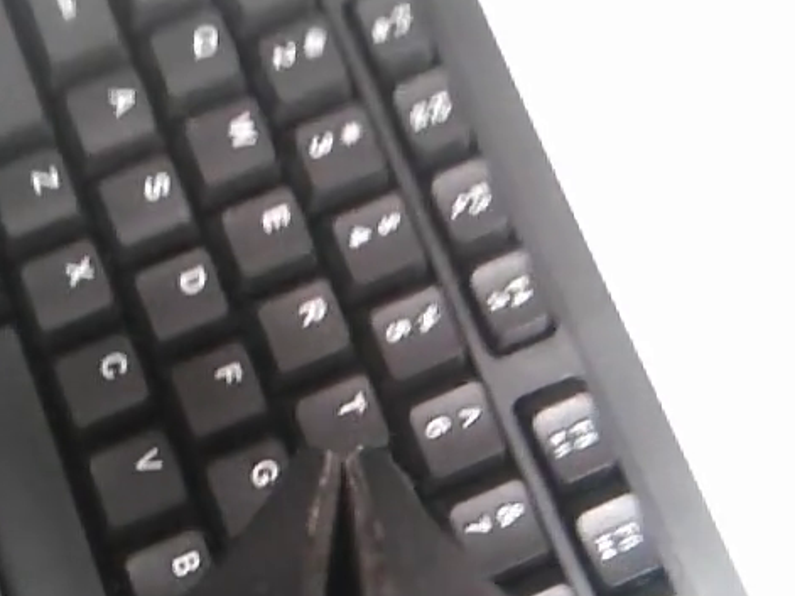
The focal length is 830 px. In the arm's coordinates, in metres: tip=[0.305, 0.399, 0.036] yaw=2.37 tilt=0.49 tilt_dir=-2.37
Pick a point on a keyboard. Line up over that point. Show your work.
Keyboard: at (161, 220)
Where the gripper would land: (333, 532)
Offset right in the image ≈ -0.032 m
Offset up in the image ≈ 0.055 m
Image right, in the arm's axes = (cos(yaw), sin(yaw)) = (cos(2.37), sin(2.37)) = (-0.717, 0.697)
Image up, in the arm's axes = (-sin(yaw), cos(yaw)) = (-0.697, -0.717)
Move = offset right × image right + offset up × image up = -0.032 × (-0.717, 0.697) + 0.055 × (-0.697, -0.717) = (-0.015, -0.062) m
New position = tip + move = (0.305, 0.399) + (-0.015, -0.062) = (0.290, 0.337) m
Distance to move = √((-0.015)² + (-0.062)²) = 0.064 m
Lined up before the move (within 0.02 m)? 0.064 ≥ 0.02, so no
